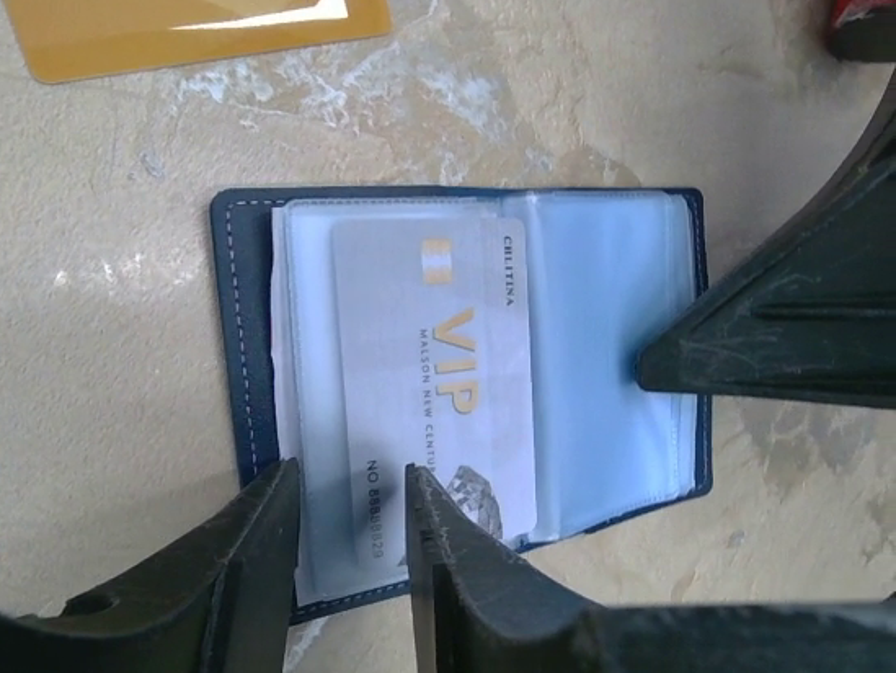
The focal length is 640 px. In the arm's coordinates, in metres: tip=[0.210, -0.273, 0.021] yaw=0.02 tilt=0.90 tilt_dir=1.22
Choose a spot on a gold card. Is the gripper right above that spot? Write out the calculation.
Gold card: at (82, 26)
Spot straight below the gripper: (346, 478)
Offset right in the image ~ -0.057 m
Offset up in the image ~ 0.096 m
Image right, in the arm's axes = (cos(yaw), sin(yaw)) = (cos(0.02), sin(0.02)) = (1.000, 0.020)
Image up, in the arm's axes = (-sin(yaw), cos(yaw)) = (-0.020, 1.000)
Move = offset right * image right + offset up * image up = -0.057 * (1.000, 0.020) + 0.096 * (-0.020, 1.000) = (-0.059, 0.095) m
Target = tip + move = (0.210, -0.273) + (-0.059, 0.095) = (0.151, -0.178) m
Distance to move = sqrt((-0.059)**2 + 0.095**2) = 0.112 m
Lined up (within 0.02 m)? 0.112 >= 0.02, so no
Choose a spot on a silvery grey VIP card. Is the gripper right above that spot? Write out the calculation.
Silvery grey VIP card: at (433, 307)
Spot straight below the gripper: (346, 478)
Offset right in the image ~ 0.022 m
Offset up in the image ~ 0.042 m
Image right, in the arm's axes = (cos(yaw), sin(yaw)) = (cos(0.02), sin(0.02)) = (1.000, 0.020)
Image up, in the arm's axes = (-sin(yaw), cos(yaw)) = (-0.020, 1.000)
Move = offset right * image right + offset up * image up = 0.022 * (1.000, 0.020) + 0.042 * (-0.020, 1.000) = (0.021, 0.042) m
Target = tip + move = (0.210, -0.273) + (0.021, 0.042) = (0.231, -0.231) m
Distance to move = sqrt(0.021**2 + 0.042**2) = 0.047 m
Lined up (within 0.02 m)? 0.047 >= 0.02, so no
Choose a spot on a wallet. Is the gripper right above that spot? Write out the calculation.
Wallet: at (614, 255)
Spot straight below the gripper: (346, 478)
Offset right in the image ~ 0.083 m
Offset up in the image ~ 0.059 m
Image right, in the arm's axes = (cos(yaw), sin(yaw)) = (cos(0.02), sin(0.02)) = (1.000, 0.020)
Image up, in the arm's axes = (-sin(yaw), cos(yaw)) = (-0.020, 1.000)
Move = offset right * image right + offset up * image up = 0.083 * (1.000, 0.020) + 0.059 * (-0.020, 1.000) = (0.082, 0.061) m
Target = tip + move = (0.210, -0.273) + (0.082, 0.061) = (0.292, -0.212) m
Distance to move = sqrt(0.082**2 + 0.061**2) = 0.102 m
Lined up (within 0.02 m)? 0.102 >= 0.02, so no
